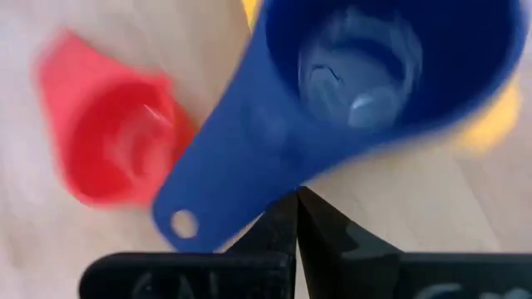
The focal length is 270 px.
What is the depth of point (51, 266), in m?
0.144
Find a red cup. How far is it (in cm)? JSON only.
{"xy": [122, 129], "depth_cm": 13.9}
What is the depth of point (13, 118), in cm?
16.1
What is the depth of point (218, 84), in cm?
14.0
